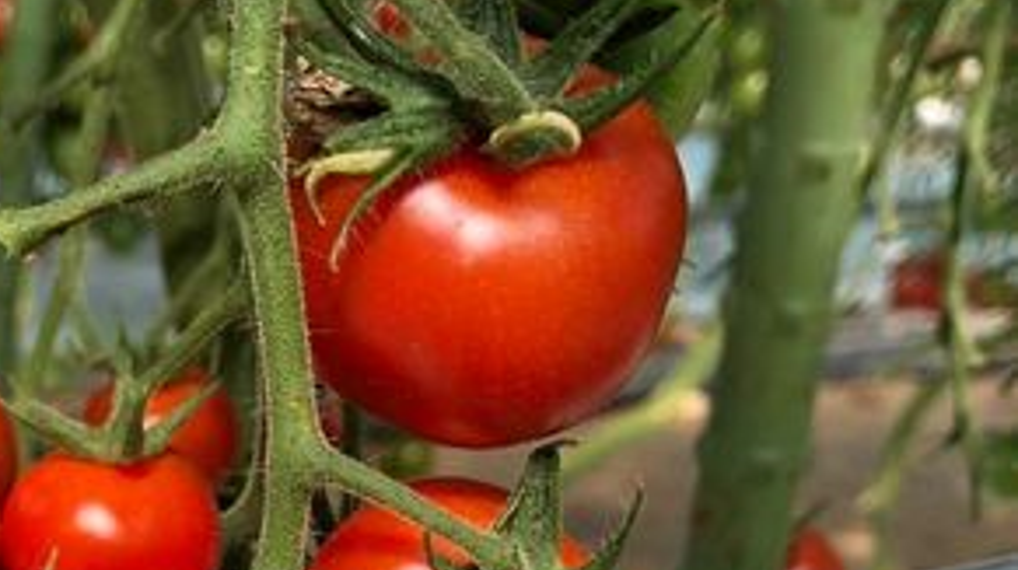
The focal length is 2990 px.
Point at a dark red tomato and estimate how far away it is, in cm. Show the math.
Pixel: (495, 285)
Opposite edges: (313, 347), (683, 222)
Span in pixels = √((683 − 313)² + (347 − 222)²) = 391 px
Real span ≈ 3.3 cm
Distance from the camera = focal length × real span / span in pixels = 2990 × 3.3 / 391 = 25.2 cm
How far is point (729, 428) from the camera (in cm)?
39.0
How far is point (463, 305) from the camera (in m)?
0.25
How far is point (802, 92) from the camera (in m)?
0.37
